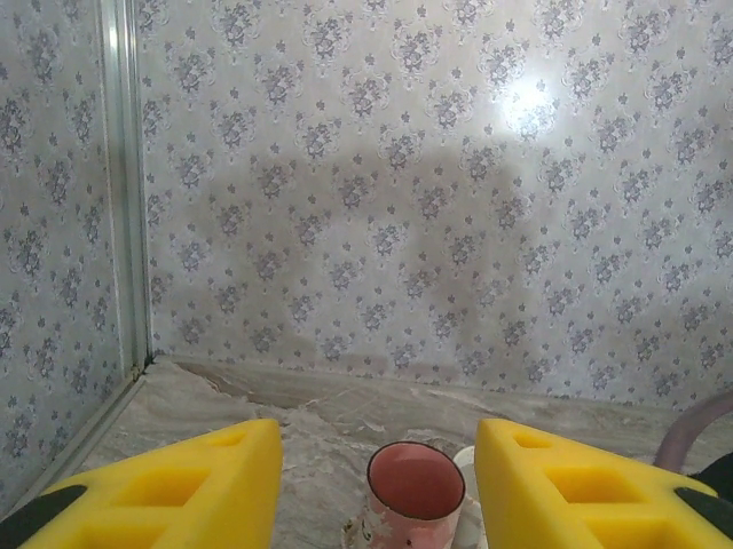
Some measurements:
(1) what in-plane offset gets the end effector aligned with the pink mug at (416, 492) in the wrist cam view
Use millimeters. Count right and up as positive.
Solution: 38, -299
(2) How far must the jaws travel forward to reach the level of the pink mug at (416, 492) in millimeters?
Solution: 227
